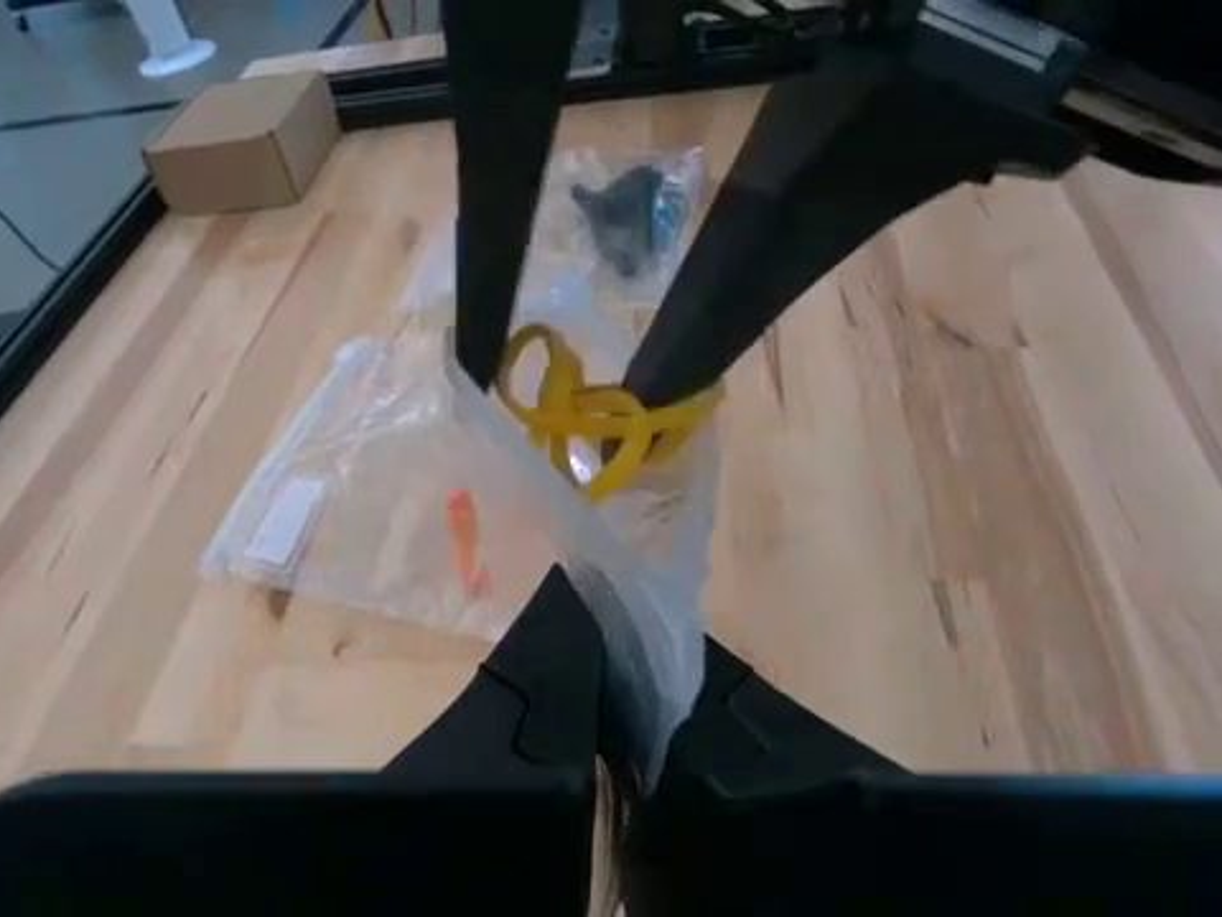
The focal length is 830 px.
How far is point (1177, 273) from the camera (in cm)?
37.4
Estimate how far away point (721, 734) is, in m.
0.063
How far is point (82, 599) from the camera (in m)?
0.365
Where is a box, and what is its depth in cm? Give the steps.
Position in the image: (235, 156)
Opposite edges: (146, 158), (338, 131)
Span in pixels = √((338 - 146)² + (158 - 131)²) = 194 px
Physical span ≈ 13.9 cm
Depth = focal length · physical span / span in pixels = 830 · 13.9 / 194 = 59.5 cm
